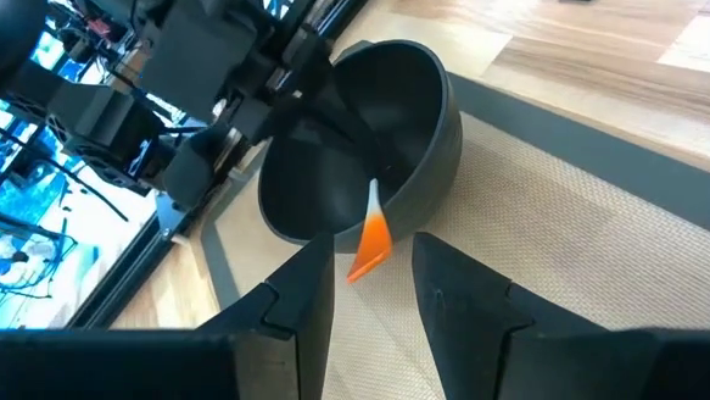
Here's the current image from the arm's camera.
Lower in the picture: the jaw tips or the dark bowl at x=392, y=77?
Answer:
the jaw tips
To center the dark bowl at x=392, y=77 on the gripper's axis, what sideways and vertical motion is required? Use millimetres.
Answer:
right by 27 mm and up by 31 mm
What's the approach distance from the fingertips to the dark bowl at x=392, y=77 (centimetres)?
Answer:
19.6 cm
